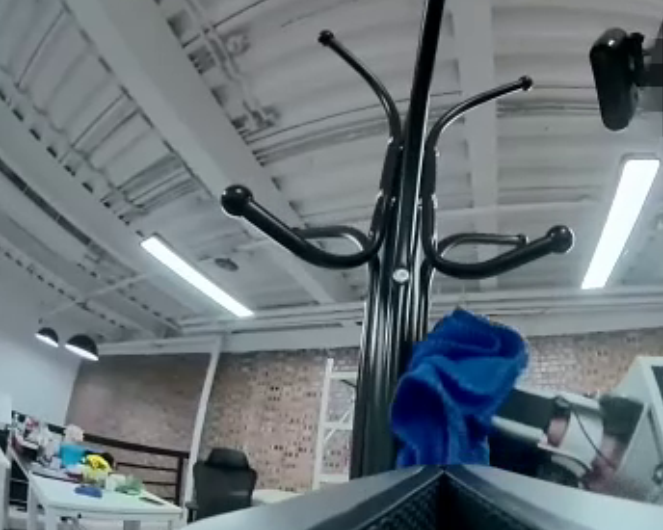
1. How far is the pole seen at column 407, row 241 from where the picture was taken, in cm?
21.3 centimetres
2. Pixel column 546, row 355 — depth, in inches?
82.9 inches
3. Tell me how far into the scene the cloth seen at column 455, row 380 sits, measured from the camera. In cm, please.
13.7 centimetres
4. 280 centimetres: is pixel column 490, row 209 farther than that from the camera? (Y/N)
N
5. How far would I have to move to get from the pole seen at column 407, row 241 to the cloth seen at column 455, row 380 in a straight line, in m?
0.111 metres
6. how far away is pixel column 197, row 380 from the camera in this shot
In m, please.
3.963 metres
